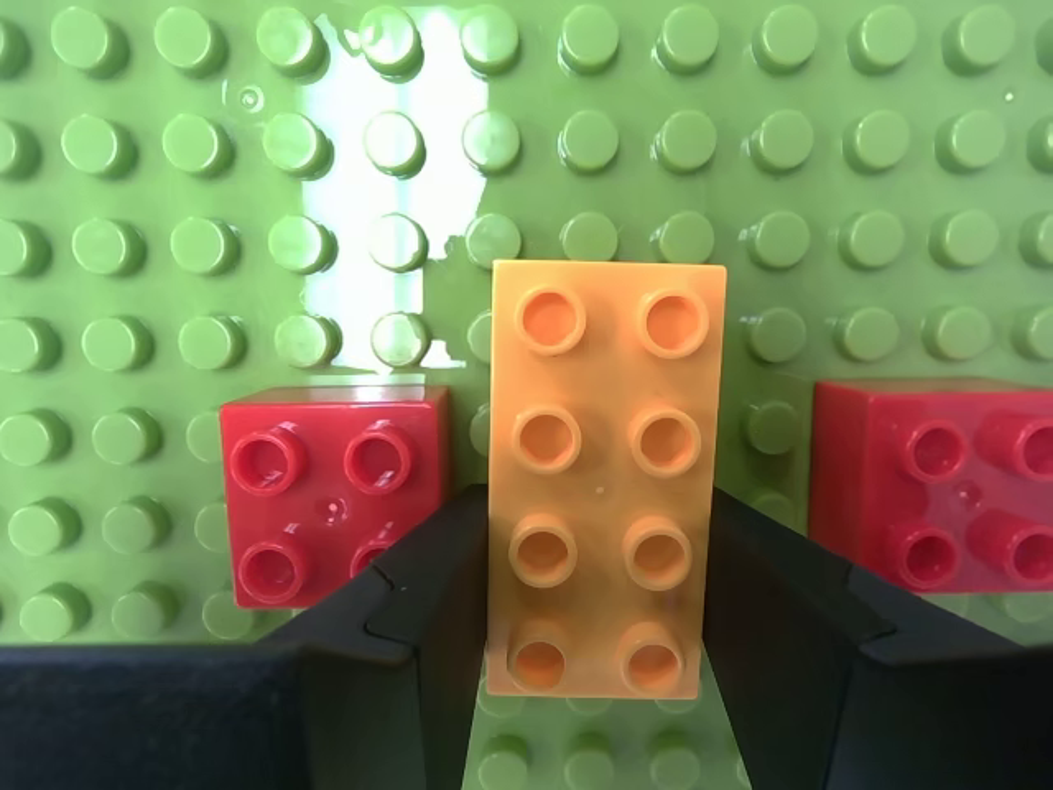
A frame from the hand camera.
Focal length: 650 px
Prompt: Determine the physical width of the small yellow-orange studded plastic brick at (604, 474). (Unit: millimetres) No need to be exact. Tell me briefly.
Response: Close to 32 mm.

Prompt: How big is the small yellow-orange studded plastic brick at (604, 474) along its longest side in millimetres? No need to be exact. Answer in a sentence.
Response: It measures roughly 66 mm.

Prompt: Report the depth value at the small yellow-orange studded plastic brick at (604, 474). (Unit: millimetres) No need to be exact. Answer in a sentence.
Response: The depth is 94 mm.

